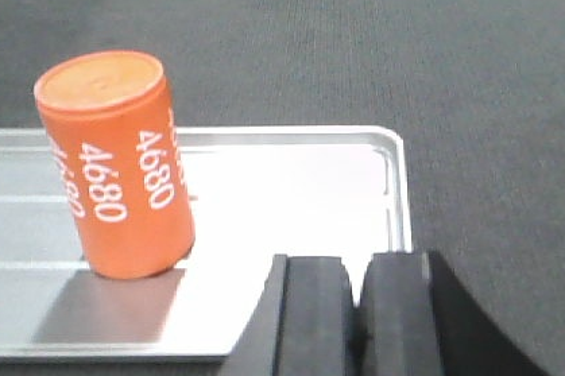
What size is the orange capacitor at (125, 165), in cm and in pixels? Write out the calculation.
Physical size ~ 9.2 cm
Endpoints: (89, 54), (159, 271)
Size in pixels = sqrt((159 - 89)**2 + (271 - 54)**2) = 228 px
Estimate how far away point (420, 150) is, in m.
0.35
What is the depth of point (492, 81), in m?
0.41
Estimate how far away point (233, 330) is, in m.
0.25
